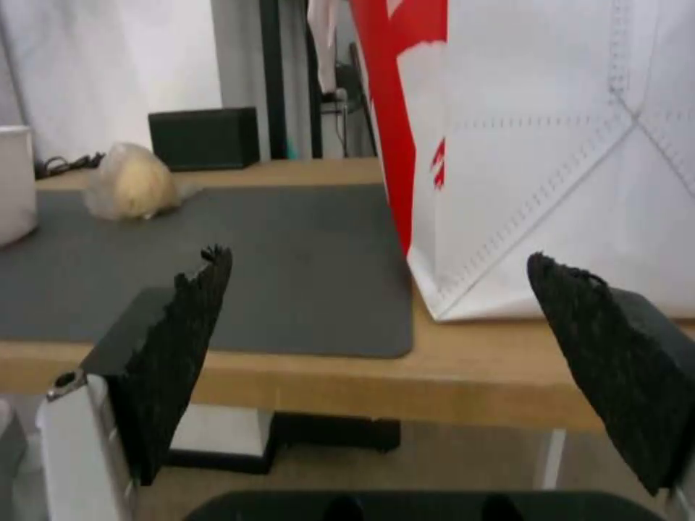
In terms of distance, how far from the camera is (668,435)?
0.239 feet

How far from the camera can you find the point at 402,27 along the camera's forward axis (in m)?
0.218

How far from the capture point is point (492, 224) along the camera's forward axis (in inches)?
8.40

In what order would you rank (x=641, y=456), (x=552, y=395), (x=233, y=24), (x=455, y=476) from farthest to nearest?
(x=455, y=476), (x=233, y=24), (x=552, y=395), (x=641, y=456)

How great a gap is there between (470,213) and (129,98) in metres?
0.945

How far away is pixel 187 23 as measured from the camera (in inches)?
31.77

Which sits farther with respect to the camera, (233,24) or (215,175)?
(233,24)

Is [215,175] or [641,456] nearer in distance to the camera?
[641,456]

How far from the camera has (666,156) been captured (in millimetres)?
193

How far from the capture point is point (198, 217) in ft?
1.591

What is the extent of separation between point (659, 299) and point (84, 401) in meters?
0.281

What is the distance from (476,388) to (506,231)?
0.239 feet

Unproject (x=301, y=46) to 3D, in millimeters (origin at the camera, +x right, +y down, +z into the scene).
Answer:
(-173, -615, 1324)

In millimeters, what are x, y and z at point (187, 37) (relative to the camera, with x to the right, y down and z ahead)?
(-373, -395, 816)

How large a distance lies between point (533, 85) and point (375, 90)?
0.354ft

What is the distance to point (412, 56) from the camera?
8.50 inches

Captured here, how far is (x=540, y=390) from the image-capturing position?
0.639 ft

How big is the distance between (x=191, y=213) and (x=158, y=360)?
1.507 feet

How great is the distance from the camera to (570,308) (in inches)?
3.97

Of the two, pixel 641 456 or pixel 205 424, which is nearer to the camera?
pixel 641 456

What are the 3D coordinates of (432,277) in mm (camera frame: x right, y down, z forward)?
(56, 7, 233)

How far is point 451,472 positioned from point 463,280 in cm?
105.4

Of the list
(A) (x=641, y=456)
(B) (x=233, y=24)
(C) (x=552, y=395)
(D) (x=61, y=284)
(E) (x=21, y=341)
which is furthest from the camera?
(B) (x=233, y=24)
